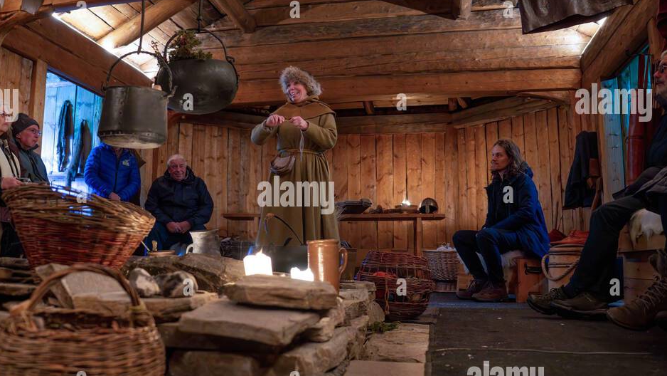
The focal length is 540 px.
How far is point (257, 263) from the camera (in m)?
2.355
